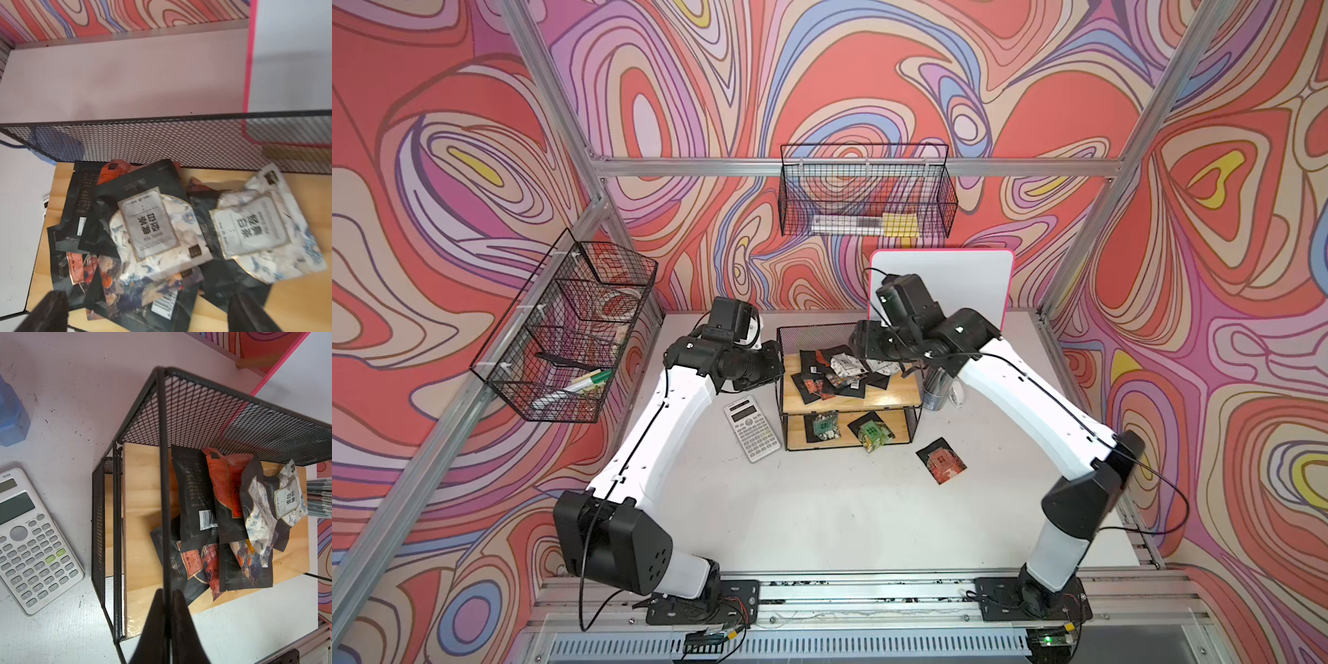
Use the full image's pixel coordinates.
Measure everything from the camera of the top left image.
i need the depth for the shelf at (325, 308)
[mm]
Roughly 181 mm.

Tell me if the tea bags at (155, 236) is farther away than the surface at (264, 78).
No.

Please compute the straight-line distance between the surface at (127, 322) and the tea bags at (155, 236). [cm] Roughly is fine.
Roughly 7 cm.

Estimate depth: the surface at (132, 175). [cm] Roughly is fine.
Roughly 23 cm.

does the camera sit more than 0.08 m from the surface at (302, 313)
Yes.

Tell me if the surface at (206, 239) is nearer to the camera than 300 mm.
Yes.

